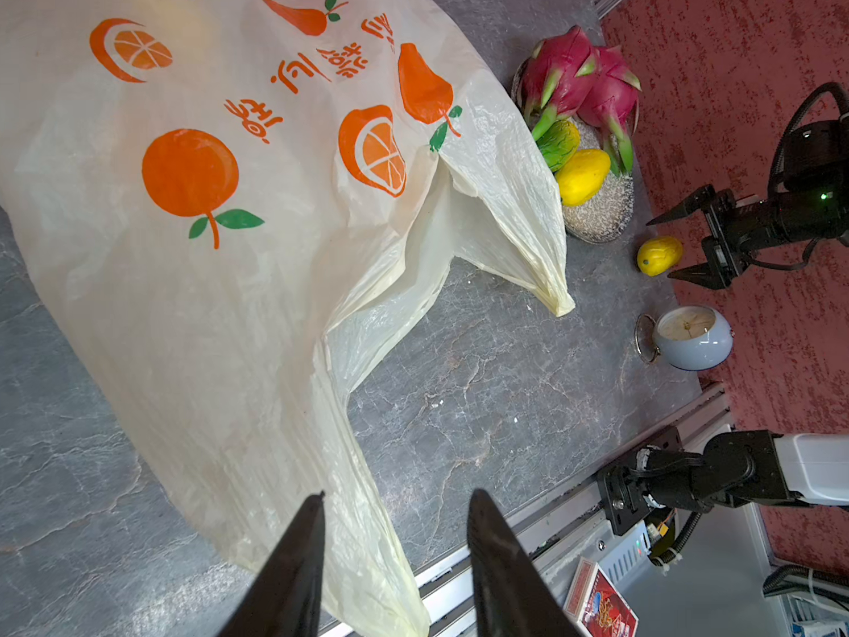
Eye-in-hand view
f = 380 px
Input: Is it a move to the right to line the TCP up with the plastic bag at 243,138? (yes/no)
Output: No
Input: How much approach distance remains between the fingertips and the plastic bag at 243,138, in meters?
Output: ~0.15 m
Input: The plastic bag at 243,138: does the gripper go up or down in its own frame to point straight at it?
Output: Up
